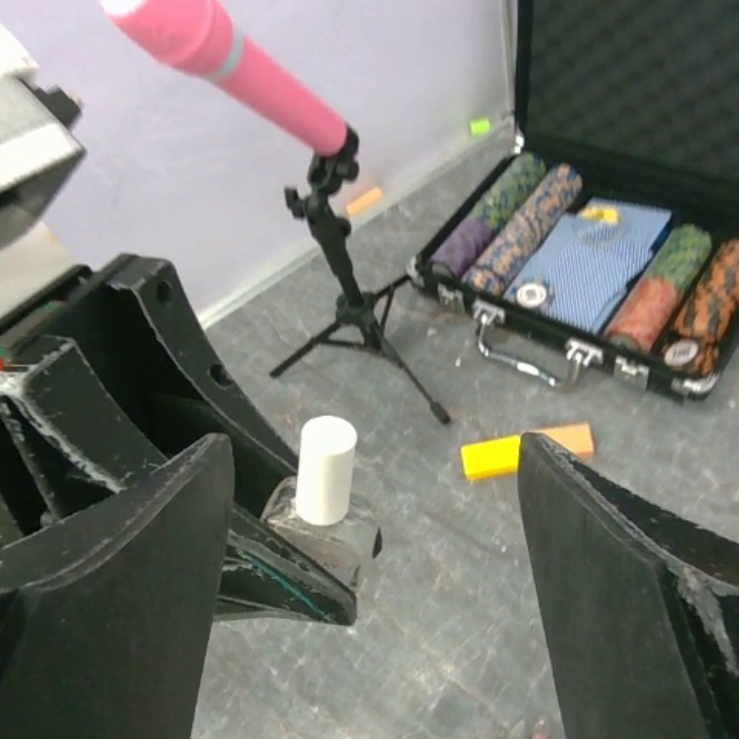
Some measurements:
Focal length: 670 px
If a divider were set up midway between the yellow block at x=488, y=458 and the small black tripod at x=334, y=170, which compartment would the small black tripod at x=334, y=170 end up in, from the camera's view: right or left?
Left.
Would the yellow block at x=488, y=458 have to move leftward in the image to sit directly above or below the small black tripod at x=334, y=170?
Yes.
